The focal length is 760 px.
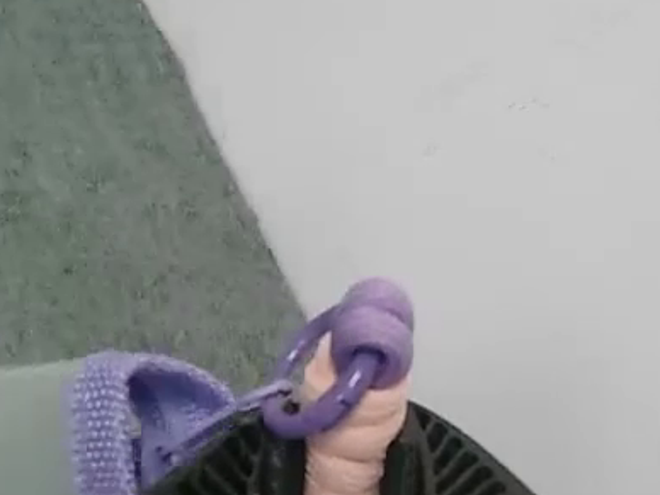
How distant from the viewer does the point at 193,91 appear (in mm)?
498

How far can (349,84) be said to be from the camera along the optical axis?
0.43 meters

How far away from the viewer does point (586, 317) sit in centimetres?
37.3

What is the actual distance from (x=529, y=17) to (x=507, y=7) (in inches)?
0.48

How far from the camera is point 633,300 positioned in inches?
14.03

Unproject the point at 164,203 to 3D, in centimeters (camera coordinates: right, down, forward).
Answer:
(-9.3, -2.5, 44.7)

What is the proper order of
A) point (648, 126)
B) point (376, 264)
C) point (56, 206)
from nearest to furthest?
point (648, 126), point (56, 206), point (376, 264)

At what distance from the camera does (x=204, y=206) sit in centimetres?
46.6

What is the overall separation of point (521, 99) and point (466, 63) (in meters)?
0.03

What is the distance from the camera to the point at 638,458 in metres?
0.37

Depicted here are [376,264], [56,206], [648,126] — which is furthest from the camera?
[376,264]

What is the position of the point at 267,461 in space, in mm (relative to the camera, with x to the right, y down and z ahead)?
(-9, 32, 115)

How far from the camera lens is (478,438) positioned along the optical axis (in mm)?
430

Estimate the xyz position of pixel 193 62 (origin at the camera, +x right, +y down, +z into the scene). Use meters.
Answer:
(-0.084, -0.115, 0.493)

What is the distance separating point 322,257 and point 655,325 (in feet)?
0.66

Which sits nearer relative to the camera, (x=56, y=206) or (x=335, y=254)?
(x=56, y=206)

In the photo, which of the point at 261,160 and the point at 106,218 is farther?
the point at 261,160

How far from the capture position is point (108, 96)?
0.45 metres

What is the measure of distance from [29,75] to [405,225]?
8.33 inches

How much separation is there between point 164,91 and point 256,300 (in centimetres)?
13.9

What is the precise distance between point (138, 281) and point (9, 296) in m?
0.07

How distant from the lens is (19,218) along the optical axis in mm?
386

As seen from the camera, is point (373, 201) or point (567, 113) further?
point (373, 201)
